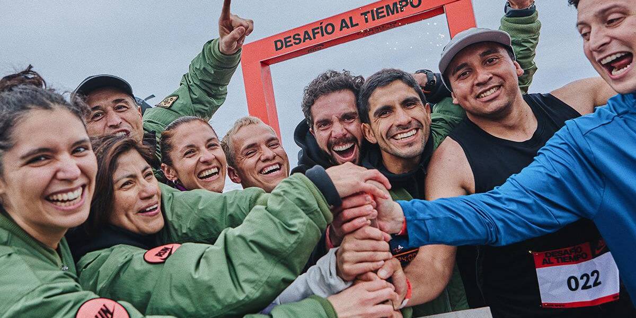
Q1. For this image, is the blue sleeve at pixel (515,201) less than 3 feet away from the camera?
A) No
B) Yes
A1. A) No

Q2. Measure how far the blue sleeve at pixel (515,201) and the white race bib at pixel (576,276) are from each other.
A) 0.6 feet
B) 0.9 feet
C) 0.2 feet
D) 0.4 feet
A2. B) 0.9 feet

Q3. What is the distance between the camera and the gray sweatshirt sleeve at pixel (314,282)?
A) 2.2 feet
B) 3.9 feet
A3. B) 3.9 feet

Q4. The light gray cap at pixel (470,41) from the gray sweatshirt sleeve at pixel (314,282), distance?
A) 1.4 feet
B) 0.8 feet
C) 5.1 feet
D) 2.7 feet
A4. D) 2.7 feet

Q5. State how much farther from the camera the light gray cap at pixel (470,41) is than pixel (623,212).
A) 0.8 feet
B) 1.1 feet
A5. B) 1.1 feet

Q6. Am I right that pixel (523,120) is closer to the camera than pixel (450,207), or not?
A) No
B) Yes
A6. A) No

